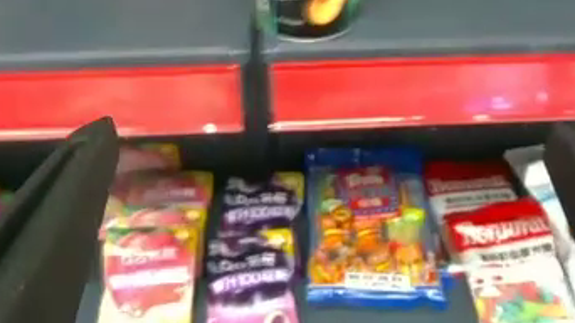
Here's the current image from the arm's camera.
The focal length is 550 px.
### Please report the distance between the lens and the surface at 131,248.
66.8 cm

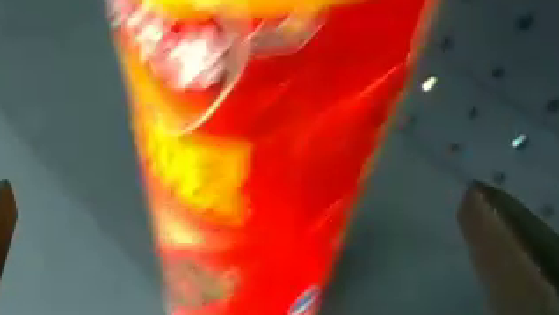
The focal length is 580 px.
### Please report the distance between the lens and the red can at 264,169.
12.8 cm

